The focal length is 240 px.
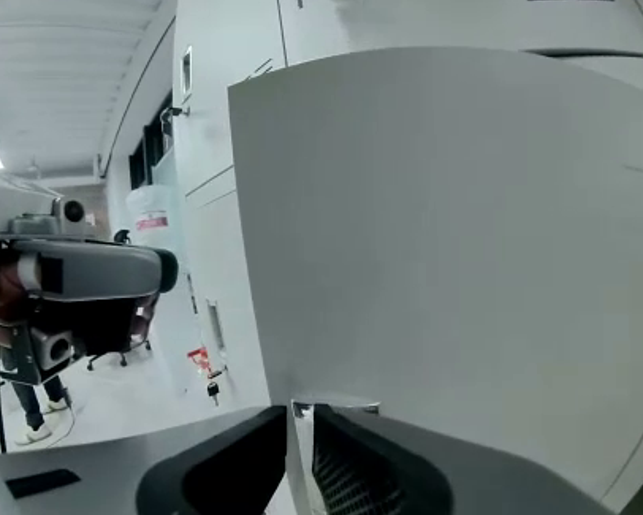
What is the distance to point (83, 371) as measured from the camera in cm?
142.8

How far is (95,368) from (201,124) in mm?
2510

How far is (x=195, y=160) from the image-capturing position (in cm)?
34.6

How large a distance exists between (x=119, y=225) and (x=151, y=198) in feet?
8.113

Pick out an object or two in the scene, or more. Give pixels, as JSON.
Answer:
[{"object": "white locker door", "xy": [474, 247]}]

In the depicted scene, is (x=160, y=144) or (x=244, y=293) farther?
(x=160, y=144)

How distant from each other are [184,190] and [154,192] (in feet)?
3.970

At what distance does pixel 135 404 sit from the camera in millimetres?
1080

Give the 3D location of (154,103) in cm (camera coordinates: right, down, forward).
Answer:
(-174.8, -173.8, 206.3)

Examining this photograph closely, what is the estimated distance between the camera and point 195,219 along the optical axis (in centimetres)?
37.0

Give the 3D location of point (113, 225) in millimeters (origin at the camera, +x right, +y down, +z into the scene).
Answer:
(-3283, -606, 3042)

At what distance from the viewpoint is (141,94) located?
1854 millimetres

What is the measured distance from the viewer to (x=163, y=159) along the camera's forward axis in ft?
7.312

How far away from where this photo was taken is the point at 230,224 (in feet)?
1.019

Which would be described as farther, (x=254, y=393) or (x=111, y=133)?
(x=111, y=133)

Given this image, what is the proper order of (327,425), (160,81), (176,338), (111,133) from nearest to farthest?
(327,425)
(176,338)
(160,81)
(111,133)

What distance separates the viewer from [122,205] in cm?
286.7
